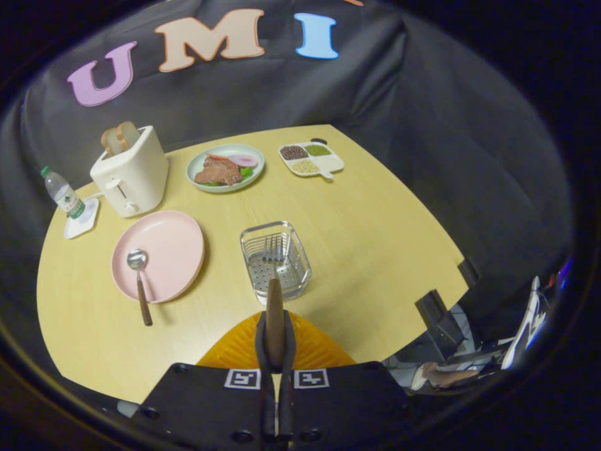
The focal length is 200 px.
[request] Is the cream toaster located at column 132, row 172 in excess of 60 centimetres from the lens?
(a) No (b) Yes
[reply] a
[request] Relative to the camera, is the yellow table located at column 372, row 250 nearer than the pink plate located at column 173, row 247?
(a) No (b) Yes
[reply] a
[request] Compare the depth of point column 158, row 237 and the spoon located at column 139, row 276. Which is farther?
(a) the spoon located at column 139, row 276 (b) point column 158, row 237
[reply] b
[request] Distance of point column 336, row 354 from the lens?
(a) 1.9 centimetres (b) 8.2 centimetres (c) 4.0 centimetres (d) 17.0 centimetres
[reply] b
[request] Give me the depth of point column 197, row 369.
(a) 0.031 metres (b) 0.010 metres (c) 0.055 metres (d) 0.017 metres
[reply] c
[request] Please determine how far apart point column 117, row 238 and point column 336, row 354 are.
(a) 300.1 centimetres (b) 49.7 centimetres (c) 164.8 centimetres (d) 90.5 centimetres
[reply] b
